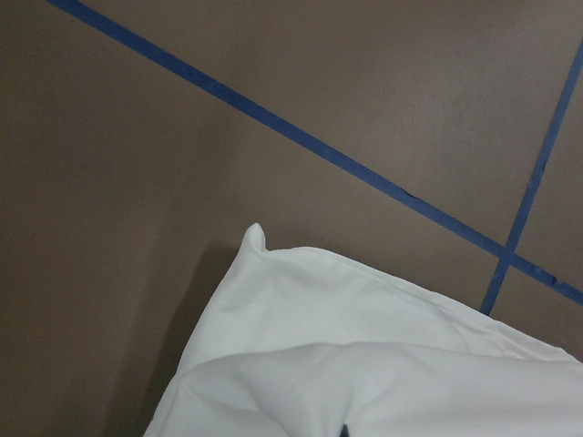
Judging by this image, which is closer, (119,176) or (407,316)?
(119,176)

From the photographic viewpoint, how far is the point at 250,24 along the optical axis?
0.944 feet

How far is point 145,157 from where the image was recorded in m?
0.27

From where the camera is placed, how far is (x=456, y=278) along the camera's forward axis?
317 millimetres

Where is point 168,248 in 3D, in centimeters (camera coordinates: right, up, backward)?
(-7.8, -1.7, -26.7)

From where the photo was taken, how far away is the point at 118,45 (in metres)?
0.27

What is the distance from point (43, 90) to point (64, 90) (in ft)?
0.04

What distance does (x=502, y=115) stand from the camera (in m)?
0.34

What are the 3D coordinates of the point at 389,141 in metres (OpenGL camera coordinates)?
(0.071, 0.058, -0.309)

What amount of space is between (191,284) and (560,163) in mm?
307

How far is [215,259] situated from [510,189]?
23.4 centimetres

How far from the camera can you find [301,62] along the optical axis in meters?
0.29

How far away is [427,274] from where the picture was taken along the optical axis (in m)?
0.31

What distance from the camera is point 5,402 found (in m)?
0.24

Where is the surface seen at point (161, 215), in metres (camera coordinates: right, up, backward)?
(-0.082, 0.004, -0.267)

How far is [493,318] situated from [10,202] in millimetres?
338

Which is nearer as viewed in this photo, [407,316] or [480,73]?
[407,316]

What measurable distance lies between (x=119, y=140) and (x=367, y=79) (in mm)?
176

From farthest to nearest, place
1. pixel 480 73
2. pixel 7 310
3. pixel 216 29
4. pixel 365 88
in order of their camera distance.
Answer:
pixel 480 73, pixel 365 88, pixel 216 29, pixel 7 310

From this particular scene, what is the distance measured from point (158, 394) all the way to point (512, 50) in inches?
14.40

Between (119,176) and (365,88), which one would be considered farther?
(365,88)

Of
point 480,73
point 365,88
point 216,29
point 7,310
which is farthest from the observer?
point 480,73

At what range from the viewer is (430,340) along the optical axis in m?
0.29
